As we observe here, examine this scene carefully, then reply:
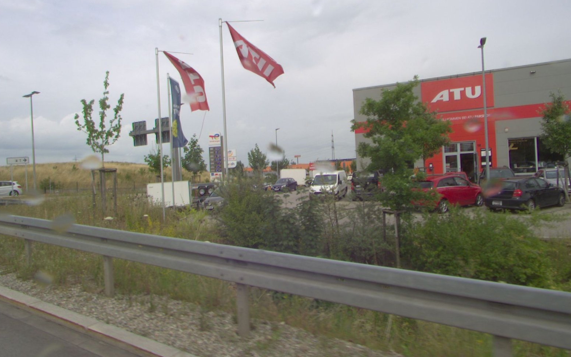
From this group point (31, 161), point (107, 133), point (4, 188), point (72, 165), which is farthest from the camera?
point (72, 165)

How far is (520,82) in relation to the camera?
95.9 ft

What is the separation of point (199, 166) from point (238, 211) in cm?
2220

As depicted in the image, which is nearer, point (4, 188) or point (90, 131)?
point (90, 131)

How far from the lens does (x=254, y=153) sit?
151 ft

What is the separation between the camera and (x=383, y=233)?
10638 mm

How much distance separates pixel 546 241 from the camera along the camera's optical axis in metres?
10.2

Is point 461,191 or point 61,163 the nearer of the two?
point 461,191

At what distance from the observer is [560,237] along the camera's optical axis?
10.0 m

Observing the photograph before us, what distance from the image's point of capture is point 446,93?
1229 inches

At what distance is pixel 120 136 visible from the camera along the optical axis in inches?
506

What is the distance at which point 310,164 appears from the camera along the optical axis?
60625 mm

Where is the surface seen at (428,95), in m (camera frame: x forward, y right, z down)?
(31.77, 12.48, -7.03)

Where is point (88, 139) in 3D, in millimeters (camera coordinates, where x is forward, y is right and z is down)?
(13006, -7238, -1369)

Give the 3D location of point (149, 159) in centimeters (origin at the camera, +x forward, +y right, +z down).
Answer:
(2817, -1079, -145)

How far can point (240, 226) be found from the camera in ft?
34.3

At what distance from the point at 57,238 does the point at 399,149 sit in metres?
7.56

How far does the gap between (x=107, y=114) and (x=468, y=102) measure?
93.8 feet

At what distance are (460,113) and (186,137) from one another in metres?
23.0

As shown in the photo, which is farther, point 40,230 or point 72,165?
point 72,165

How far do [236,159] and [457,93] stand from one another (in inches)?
856

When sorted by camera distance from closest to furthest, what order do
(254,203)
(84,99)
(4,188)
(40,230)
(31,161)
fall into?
(40,230)
(254,203)
(84,99)
(31,161)
(4,188)

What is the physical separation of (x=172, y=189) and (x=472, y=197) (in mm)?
16617
